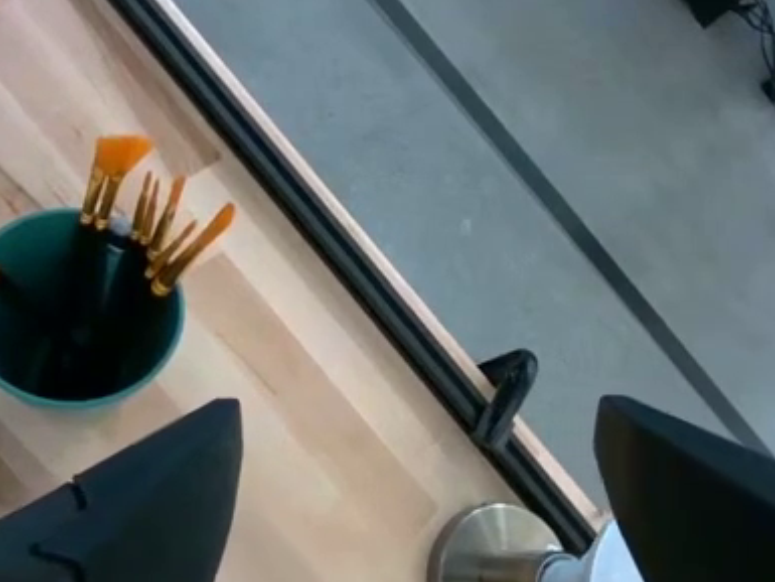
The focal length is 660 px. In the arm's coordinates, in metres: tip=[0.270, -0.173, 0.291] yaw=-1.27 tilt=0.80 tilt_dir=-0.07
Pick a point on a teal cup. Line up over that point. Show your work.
Teal cup: pixel (11, 345)
Where the gripper would land: (207, 532)
Gap right in the picture ≈ -0.106 m
Gap up in the picture ≈ 0.075 m
Picture right, in the arm's axes = (cos(yaw), sin(yaw)) = (cos(-1.27), sin(-1.27)) = (0.296, -0.955)
Picture up, in the arm's axes = (-sin(yaw), cos(yaw)) = (0.955, 0.296)
Move = gap right · picture right + gap up · picture up = -0.106 · (0.296, -0.955) + 0.075 · (0.955, 0.296) = (0.040, 0.123) m
Target = tip + move = (0.270, -0.173) + (0.040, 0.123) = (0.310, -0.050) m
Length of the move = √(0.040² + 0.123²) = 0.129 m
Already lined up (within 0.02 m)? 0.129 ≥ 0.02, so no
